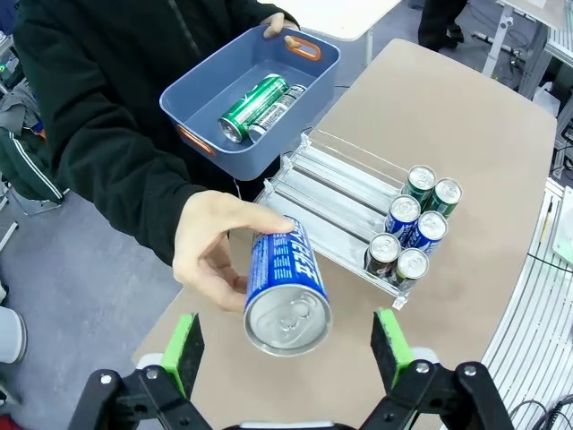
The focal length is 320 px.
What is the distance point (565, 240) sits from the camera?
676 mm

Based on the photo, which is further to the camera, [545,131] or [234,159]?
[545,131]

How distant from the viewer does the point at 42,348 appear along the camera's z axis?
1513mm

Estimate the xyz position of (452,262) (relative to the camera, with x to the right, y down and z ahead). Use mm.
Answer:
(344, 94, 604)

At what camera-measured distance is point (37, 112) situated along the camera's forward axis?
4.723ft

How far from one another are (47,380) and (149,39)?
2.070 m

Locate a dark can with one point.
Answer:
(284, 102)

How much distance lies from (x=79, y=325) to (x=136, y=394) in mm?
1996

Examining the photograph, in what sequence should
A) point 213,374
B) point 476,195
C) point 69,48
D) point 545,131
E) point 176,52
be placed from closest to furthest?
point 69,48 → point 176,52 → point 213,374 → point 476,195 → point 545,131

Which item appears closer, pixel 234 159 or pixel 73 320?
pixel 234 159

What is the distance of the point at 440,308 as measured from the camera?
0.571 metres

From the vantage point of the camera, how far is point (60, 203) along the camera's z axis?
1.809 m

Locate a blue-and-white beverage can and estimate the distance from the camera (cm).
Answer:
[285,290], 19.2 cm

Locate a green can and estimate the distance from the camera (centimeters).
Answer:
[252, 107], 48.5 centimeters

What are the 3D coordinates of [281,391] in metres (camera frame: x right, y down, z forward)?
(-0.011, 0.331, 0.553)

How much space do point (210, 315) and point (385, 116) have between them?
63.6 centimetres

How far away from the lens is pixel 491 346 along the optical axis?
62.6cm

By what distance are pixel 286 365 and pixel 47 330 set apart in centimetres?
188.0

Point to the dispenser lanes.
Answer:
(336, 184)

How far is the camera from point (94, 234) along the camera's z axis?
1818mm

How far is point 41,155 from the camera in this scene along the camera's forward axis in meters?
1.581
